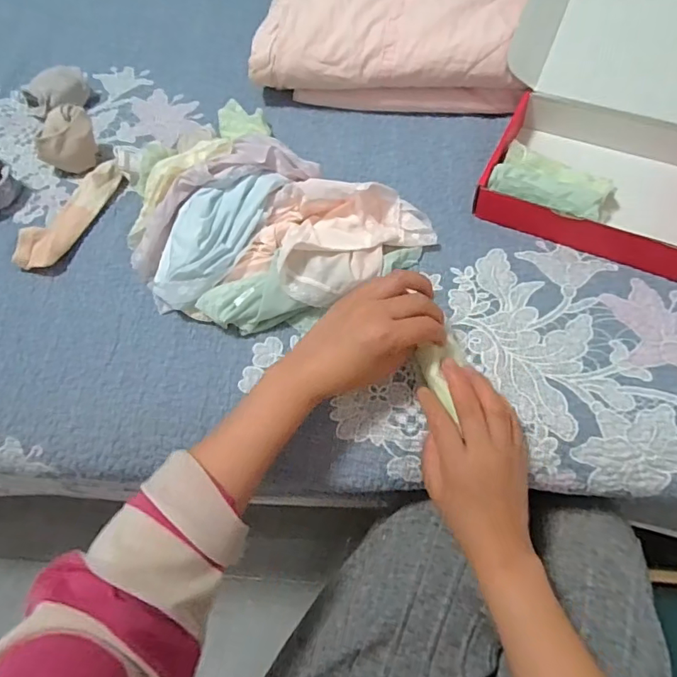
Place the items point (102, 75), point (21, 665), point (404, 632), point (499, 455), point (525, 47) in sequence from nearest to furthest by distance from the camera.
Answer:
point (21, 665)
point (499, 455)
point (404, 632)
point (525, 47)
point (102, 75)

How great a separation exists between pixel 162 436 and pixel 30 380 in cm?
13.8

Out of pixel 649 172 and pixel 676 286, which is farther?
pixel 649 172

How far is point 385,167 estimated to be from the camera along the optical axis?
55.6cm

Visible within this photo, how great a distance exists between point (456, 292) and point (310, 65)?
30.7 cm

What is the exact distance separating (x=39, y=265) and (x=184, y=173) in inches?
7.05

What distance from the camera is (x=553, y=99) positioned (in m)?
0.536

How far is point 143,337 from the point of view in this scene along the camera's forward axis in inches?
18.70

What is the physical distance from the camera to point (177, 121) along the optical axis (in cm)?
59.4

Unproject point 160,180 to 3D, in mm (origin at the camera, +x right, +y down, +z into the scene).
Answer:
(-176, -157, 464)

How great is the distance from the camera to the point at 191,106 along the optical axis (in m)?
0.601

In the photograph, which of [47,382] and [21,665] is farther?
[47,382]

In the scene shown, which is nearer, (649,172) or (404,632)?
(404,632)

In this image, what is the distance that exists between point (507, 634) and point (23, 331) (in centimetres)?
48.0

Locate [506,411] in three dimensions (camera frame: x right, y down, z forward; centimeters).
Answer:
(13.0, 5.5, 40.1)

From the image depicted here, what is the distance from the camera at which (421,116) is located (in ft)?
1.936

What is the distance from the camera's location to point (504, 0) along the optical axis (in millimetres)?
515

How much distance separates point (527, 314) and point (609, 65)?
0.286 meters

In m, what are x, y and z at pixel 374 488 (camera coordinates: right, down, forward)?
(0.030, 0.131, 0.460)

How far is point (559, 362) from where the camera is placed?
1.506 feet

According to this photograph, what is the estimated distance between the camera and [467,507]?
0.388m

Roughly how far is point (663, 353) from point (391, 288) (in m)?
0.253

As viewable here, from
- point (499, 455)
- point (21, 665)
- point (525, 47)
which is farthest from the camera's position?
point (525, 47)
